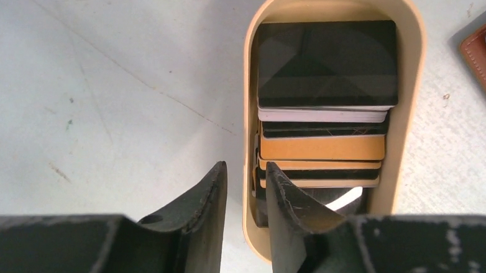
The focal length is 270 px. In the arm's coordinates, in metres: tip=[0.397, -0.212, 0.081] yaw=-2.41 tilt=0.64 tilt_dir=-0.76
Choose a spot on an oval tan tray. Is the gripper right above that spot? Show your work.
Oval tan tray: at (410, 107)
Going straight down, the gripper lands at: (248, 153)
Gap right in the picture ≈ 0.095 m
Gap up in the picture ≈ 0.030 m
Picture right, in the arm's axes = (cos(yaw), sin(yaw)) = (cos(-2.41), sin(-2.41)) = (-0.744, -0.668)
Picture up, in the arm's axes = (-sin(yaw), cos(yaw)) = (0.668, -0.744)
Move = gap right * picture right + gap up * picture up = 0.095 * (-0.744, -0.668) + 0.030 * (0.668, -0.744) = (-0.051, -0.086) m
Target = tip + move = (0.397, -0.212) + (-0.051, -0.086) = (0.346, -0.298) m
Length of the move = sqrt((-0.051)^2 + (-0.086)^2) = 0.100 m
Lined up (within 0.02 m)? 0.100 >= 0.02, so no
